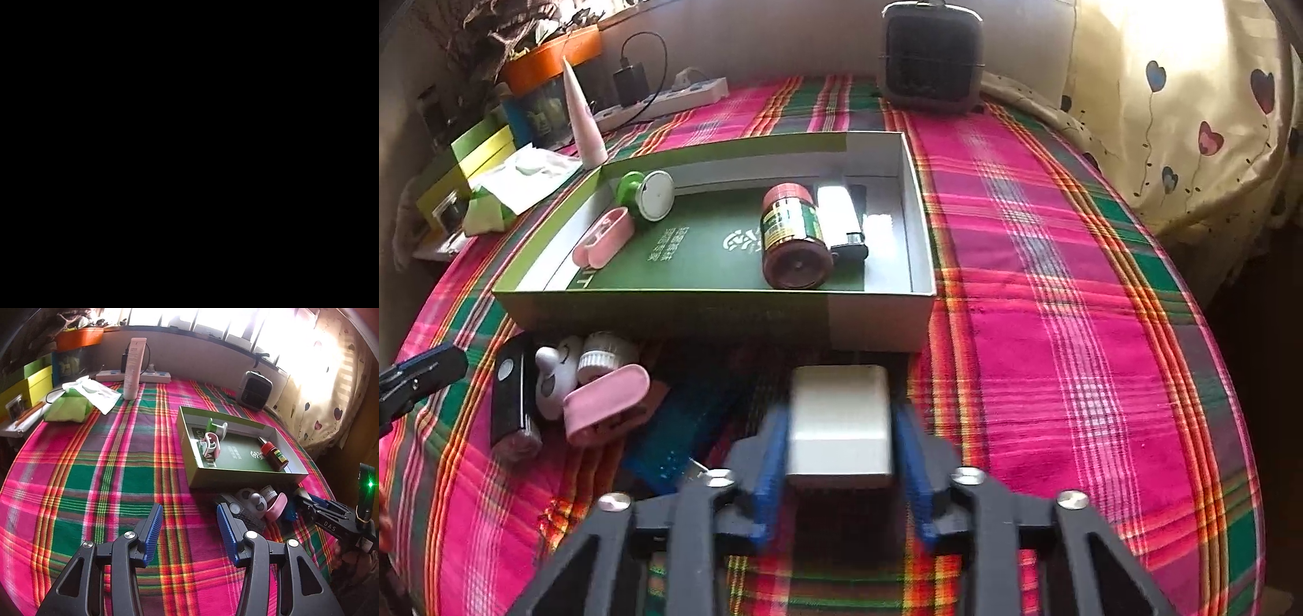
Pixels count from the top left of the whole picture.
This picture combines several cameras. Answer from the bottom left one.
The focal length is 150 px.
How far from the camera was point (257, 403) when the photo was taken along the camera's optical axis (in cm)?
43.6

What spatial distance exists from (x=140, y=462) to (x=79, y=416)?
5.88 inches

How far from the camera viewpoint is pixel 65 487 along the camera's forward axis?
0.125 meters

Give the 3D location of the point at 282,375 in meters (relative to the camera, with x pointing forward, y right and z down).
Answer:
(0.504, 0.465, -0.464)

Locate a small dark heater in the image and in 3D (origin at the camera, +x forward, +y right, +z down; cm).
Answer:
[256,389], at (40.3, 22.6, -26.8)

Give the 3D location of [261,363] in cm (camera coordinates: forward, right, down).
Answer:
(48.0, 33.1, -48.1)

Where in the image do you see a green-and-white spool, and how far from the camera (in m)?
(217, 427), 0.235 m

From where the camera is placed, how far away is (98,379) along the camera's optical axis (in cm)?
33.5

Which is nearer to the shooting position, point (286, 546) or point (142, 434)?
point (286, 546)

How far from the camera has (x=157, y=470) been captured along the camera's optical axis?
0.584ft

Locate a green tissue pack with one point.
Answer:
(69,404)

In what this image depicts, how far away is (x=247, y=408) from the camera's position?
1.494 feet

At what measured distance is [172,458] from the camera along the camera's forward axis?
0.197 meters

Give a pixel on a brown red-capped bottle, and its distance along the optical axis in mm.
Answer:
[275,455], 233 mm

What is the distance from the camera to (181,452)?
0.676 ft

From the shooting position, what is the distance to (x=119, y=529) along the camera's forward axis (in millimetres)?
119

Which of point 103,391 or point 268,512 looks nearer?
point 268,512

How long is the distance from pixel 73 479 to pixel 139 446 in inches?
4.10

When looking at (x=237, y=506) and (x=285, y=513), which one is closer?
(x=237, y=506)

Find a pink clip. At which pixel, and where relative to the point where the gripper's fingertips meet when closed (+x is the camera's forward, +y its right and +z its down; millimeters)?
(210,445), offset (85, 33, -70)

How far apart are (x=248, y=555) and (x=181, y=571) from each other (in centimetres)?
7.5

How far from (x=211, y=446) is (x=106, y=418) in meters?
0.192

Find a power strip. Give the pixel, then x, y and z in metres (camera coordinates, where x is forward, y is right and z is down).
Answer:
(156, 377), at (0.395, -0.103, -0.293)
